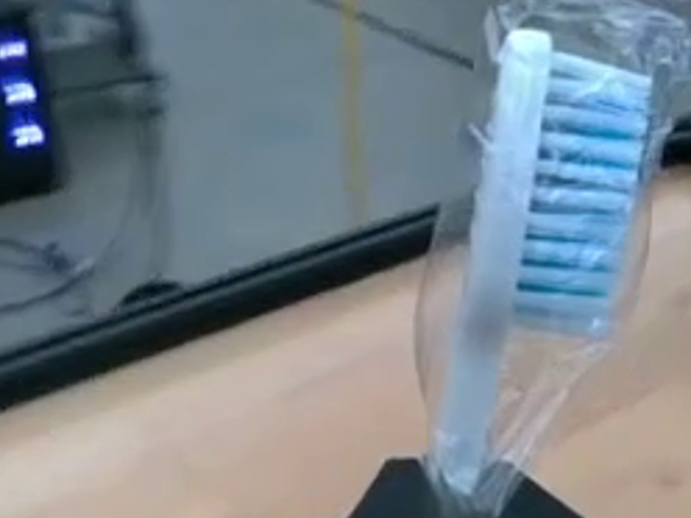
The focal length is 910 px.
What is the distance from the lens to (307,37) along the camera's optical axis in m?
3.655

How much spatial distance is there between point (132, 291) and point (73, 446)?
1.735 metres

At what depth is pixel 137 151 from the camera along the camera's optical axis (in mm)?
2743

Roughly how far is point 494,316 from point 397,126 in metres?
2.805

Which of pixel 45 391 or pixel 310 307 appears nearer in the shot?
pixel 45 391

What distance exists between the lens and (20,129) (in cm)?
244.6

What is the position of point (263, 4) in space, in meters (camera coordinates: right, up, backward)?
(-0.357, 1.109, -4.079)

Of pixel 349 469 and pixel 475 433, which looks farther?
pixel 349 469

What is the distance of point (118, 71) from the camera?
2.947 meters

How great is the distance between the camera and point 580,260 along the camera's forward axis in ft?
0.343

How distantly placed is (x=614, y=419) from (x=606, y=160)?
1.043 feet

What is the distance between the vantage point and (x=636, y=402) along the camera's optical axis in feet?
1.333

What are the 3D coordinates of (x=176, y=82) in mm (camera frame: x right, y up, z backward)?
(-584, 608, -3222)

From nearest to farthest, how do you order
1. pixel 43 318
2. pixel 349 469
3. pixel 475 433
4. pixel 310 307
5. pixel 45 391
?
1. pixel 475 433
2. pixel 349 469
3. pixel 45 391
4. pixel 310 307
5. pixel 43 318

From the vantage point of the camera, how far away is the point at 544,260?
0.342 ft

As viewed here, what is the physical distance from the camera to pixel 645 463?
0.371m

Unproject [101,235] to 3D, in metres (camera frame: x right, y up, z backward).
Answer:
(-0.613, 0.055, -2.307)

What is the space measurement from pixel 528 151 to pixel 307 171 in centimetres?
253.1

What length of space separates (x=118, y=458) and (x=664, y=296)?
296 millimetres

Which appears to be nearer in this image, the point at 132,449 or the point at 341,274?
the point at 132,449

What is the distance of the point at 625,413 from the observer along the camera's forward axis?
400mm

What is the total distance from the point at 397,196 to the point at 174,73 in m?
1.221

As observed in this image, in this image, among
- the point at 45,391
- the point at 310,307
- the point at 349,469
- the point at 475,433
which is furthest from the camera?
the point at 310,307
